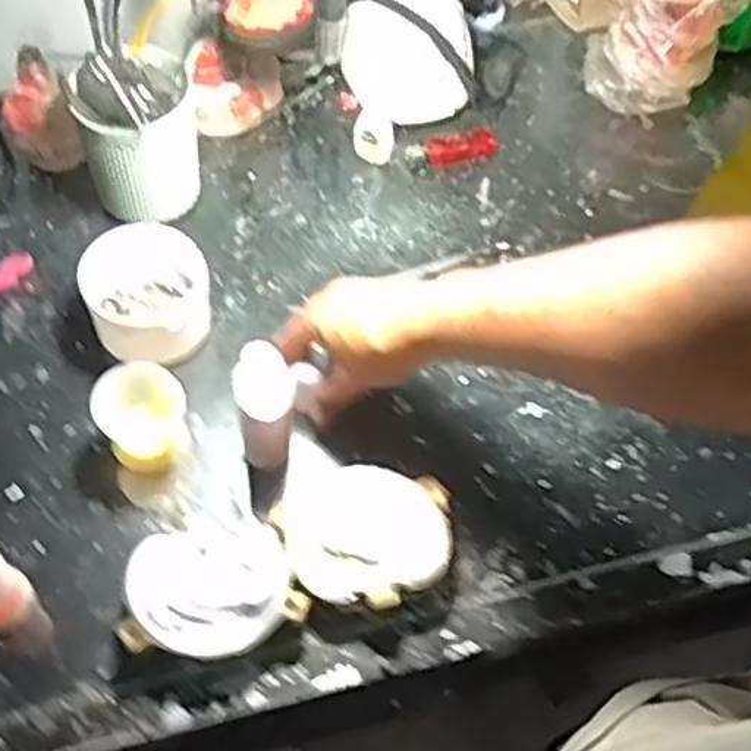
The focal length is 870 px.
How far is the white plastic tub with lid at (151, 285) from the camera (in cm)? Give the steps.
Endpoints: (143, 222), (143, 361)
Real span ≈ 11.0 cm
Apparent span = 361 - 222 = 139 px
Distance from the camera = focal length * real span / apparent span = 870 * 11.0 / 139 = 68.8 cm
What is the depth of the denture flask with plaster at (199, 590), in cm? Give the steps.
Endpoints: (124, 595), (305, 596)
Real span ≈ 12.1 cm
Apparent span = sqrt((305 - 124)^2 + (596 - 595)^2) = 181 px
Distance from the camera = focal length * real span / apparent span = 870 * 12.1 / 181 = 58.2 cm
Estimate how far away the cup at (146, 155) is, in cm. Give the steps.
Endpoints: (141, 51), (189, 212)
Real span ≈ 13.8 cm
Apparent span = sqrt((189 - 141)^2 + (212 - 51)^2) = 168 px
Distance from the camera = focal length * real span / apparent span = 870 * 13.8 / 168 = 71.5 cm
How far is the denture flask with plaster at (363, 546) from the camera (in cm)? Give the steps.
Endpoints: (274, 523), (450, 523)
Real span ≈ 12.1 cm
Apparent span = 450 - 274 = 176 px
Distance from the camera = focal length * real span / apparent span = 870 * 12.1 / 176 = 59.8 cm
